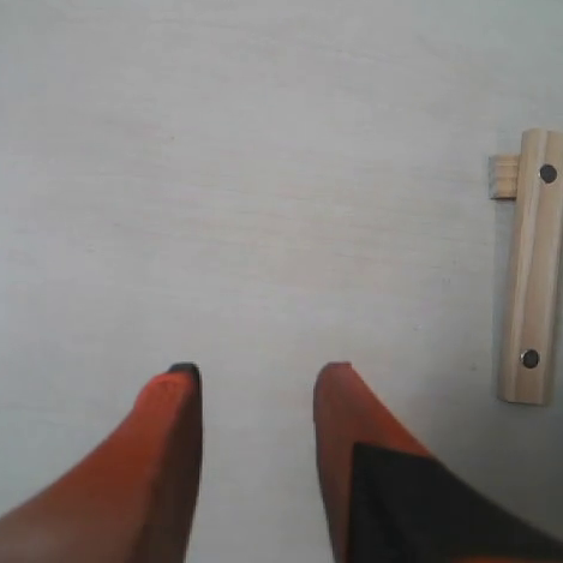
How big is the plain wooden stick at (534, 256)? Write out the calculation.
Actual span ≈ 11.0 cm
Opposite edges: (524, 402), (544, 130)
Span in pixels = √((544 − 524)² + (402 − 130)²) = 273 px
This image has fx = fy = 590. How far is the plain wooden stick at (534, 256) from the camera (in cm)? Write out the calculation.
Depth = focal length × actual span / span in pixels = 590 × 11.0 / 273 = 23.8 cm
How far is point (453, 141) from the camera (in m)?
0.244
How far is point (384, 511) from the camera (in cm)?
6.9
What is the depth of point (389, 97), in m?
0.242
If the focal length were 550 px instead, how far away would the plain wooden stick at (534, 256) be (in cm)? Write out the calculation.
Depth = focal length × actual span / span in pixels = 550 × 11.0 / 273 = 22.2 cm
